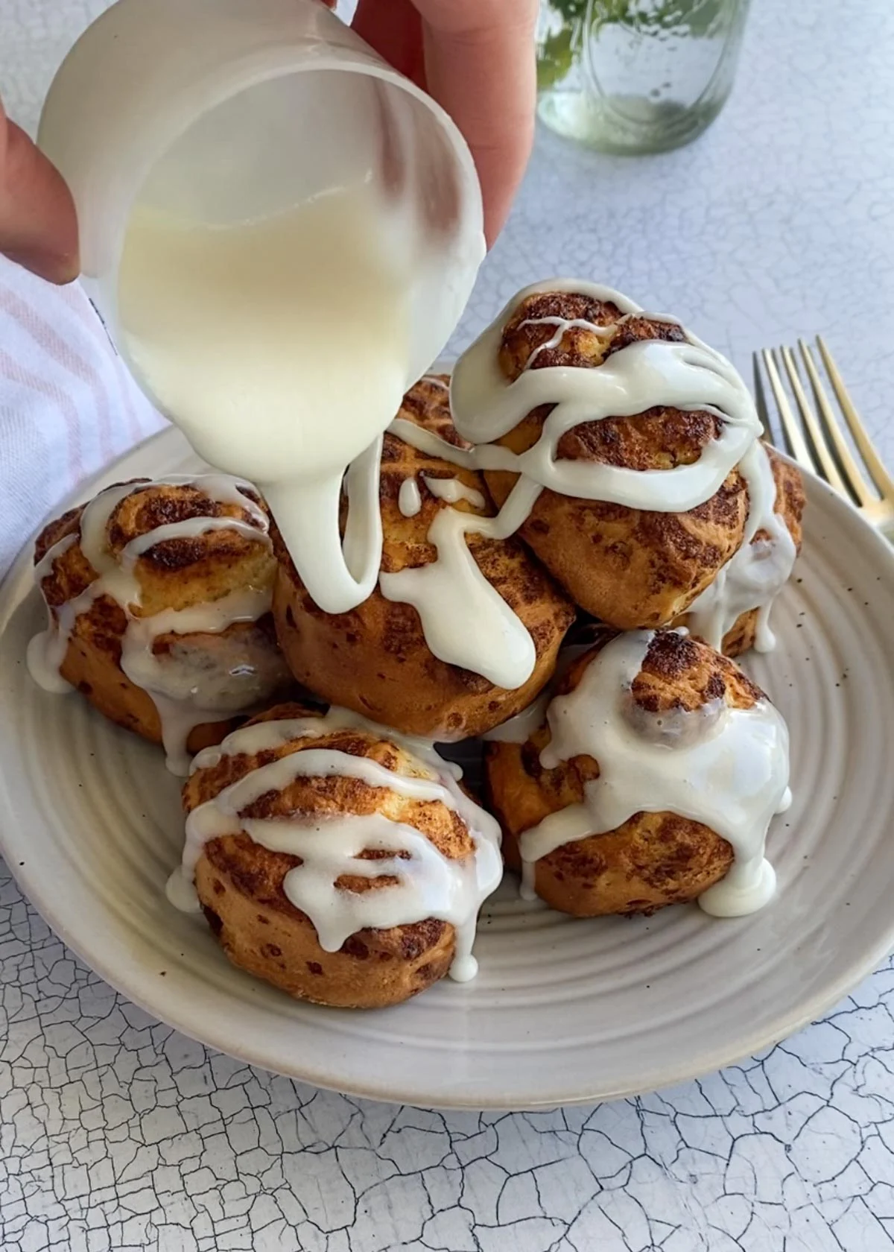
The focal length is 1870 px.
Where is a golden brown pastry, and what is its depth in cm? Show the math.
Position in the image: (393, 629)
Endpoints: (401, 729), (443, 381)
Apparent size = √((443 − 401)² + (729 − 381)²) = 351 px
Actual size ≈ 7.3 cm
Distance = focal length × actual size / apparent size = 1870 × 7.3 / 351 = 38.9 cm
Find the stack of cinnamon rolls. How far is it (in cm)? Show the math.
Position in the image: (461, 637)
Endpoints: (185, 794), (799, 493)
Apparent size = √((799 − 185)² + (794 − 493)²) = 684 px
Actual size ≈ 14.3 cm
Distance = focal length × actual size / apparent size = 1870 × 14.3 / 684 = 39.1 cm
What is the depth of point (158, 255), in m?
0.342
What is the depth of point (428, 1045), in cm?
37.1
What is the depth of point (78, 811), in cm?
40.7
